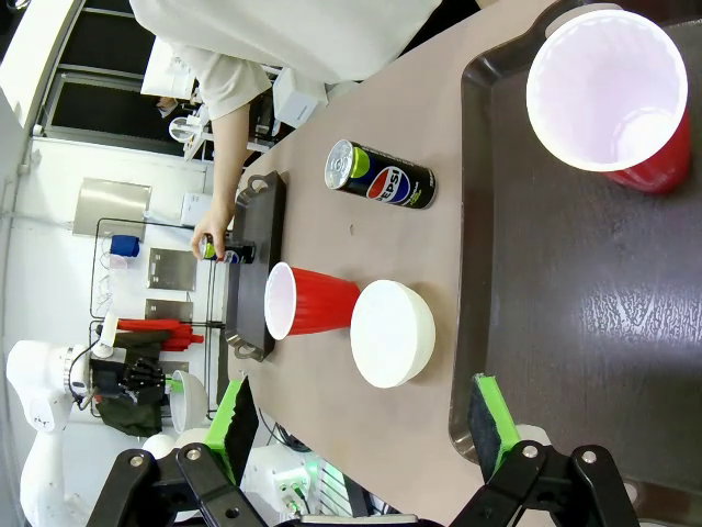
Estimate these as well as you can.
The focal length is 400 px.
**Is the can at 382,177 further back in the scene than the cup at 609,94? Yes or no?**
yes

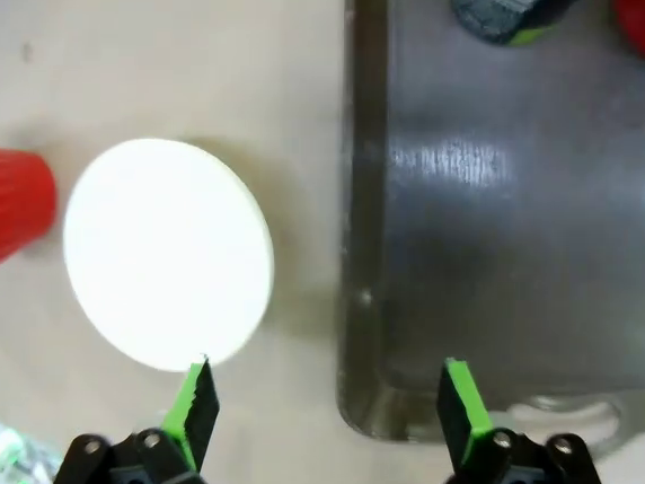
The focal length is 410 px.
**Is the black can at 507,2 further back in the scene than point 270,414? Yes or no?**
no

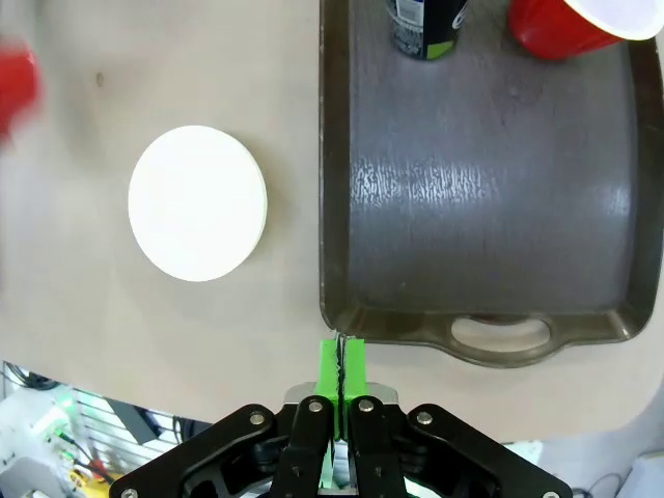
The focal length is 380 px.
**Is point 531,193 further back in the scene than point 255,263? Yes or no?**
no

